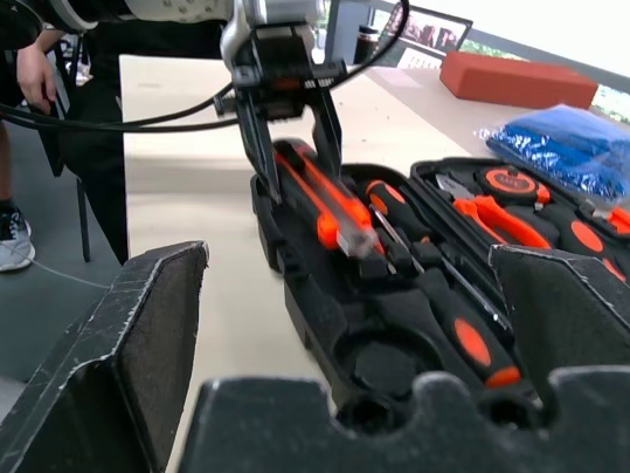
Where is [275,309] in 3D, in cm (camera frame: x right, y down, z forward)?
(-2.5, 4.5, 28.6)

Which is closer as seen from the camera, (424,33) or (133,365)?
(133,365)

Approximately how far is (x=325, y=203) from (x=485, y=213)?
14.8 cm

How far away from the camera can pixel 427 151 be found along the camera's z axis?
1.803ft

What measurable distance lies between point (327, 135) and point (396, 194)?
0.279 ft

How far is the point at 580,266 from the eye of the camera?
74mm

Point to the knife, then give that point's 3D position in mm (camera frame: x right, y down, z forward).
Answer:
[322, 199], at (5, -25, 310)

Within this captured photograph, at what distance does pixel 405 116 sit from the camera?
2.107 feet

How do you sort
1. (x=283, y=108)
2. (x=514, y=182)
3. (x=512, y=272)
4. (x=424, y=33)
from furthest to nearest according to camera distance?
(x=424, y=33)
(x=514, y=182)
(x=283, y=108)
(x=512, y=272)

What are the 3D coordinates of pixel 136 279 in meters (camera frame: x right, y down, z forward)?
(-0.028, 0.007, 0.071)

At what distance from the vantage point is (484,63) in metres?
0.73

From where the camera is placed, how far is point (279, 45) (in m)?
0.29

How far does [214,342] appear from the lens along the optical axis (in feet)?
0.85

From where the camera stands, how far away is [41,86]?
1.05 meters

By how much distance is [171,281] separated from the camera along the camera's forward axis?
0.08 meters

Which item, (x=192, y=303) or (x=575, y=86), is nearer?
(x=192, y=303)

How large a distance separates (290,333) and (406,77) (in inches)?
26.66

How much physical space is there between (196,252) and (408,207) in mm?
290
